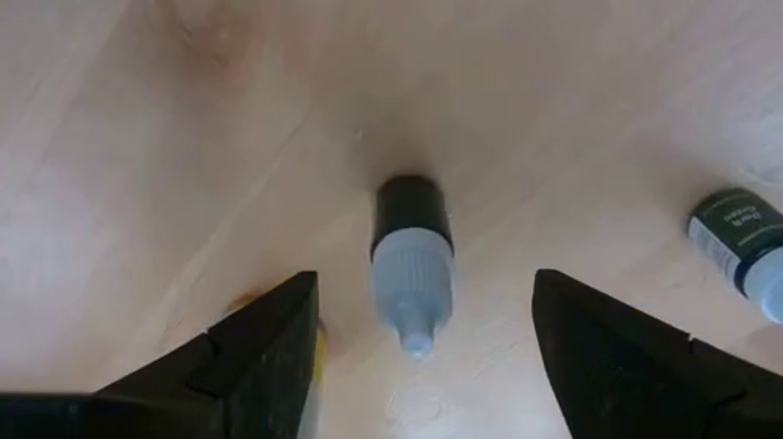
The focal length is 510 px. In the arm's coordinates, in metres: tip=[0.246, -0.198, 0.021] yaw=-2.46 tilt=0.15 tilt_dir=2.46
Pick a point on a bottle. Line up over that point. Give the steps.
Bottle: pixel (771, 258)
Going straight down, the gripper lands at: (410, 292)
Error right in the picture ≈ 0.077 m
Error up in the picture ≈ 0.009 m
Picture right, in the arm's axes = (cos(yaw), sin(yaw)) = (cos(-2.46), sin(-2.46)) = (-0.777, -0.630)
Picture up, in the arm's axes = (-sin(yaw), cos(yaw)) = (0.630, -0.777)
Move = error right × picture right + error up × picture up = 0.077 × (-0.777, -0.630) + 0.009 × (0.630, -0.777) = (-0.054, -0.056) m
Target = tip + move = (0.246, -0.198) + (-0.054, -0.056) = (0.192, -0.254) m
Distance to move = √((-0.054)² + (-0.056)²) = 0.078 m
Lined up to begin with (within 0.02 m)? 0.078 ≥ 0.02, so no
